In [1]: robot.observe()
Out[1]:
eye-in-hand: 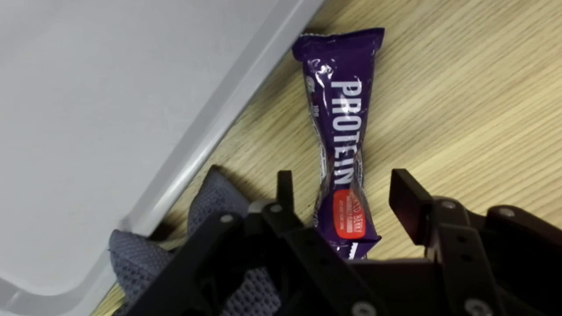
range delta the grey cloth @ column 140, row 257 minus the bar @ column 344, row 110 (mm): 27
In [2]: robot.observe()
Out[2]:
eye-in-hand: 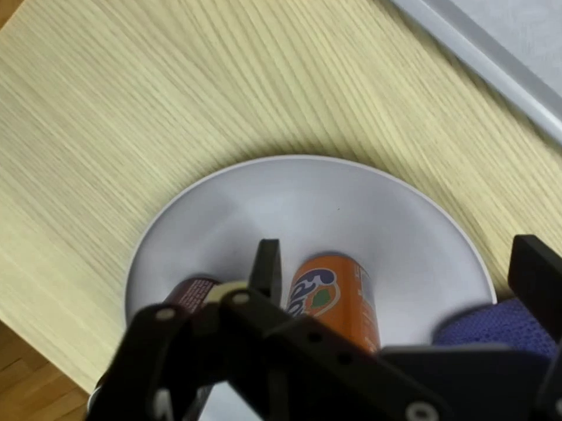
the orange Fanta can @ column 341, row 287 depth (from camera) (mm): 247
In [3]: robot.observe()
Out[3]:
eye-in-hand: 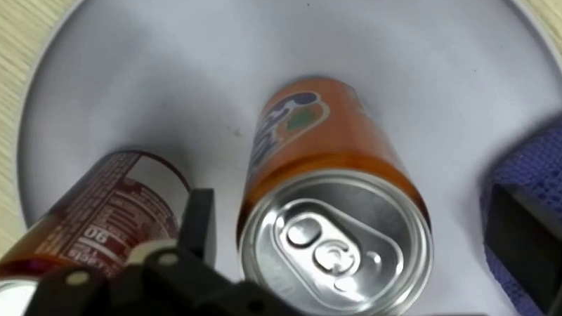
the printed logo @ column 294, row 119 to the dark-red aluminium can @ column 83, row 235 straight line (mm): 83
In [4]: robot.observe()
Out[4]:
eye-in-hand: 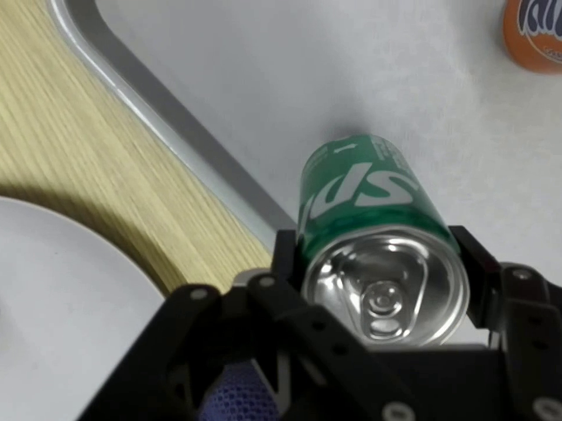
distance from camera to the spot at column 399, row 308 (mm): 141
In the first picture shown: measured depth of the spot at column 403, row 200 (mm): 146
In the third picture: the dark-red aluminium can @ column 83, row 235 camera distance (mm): 176
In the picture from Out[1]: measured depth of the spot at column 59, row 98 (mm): 197
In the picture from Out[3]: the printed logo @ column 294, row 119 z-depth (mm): 177
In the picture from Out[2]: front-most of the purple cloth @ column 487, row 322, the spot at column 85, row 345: purple cloth @ column 487, row 322
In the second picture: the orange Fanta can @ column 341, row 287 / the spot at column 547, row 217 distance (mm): 144
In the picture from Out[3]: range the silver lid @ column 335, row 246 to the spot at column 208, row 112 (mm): 117
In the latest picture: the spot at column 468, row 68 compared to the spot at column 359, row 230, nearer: spot at column 359, row 230
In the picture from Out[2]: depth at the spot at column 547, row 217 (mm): 264
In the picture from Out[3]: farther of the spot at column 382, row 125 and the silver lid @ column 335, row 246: spot at column 382, row 125
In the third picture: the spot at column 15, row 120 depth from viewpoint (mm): 230
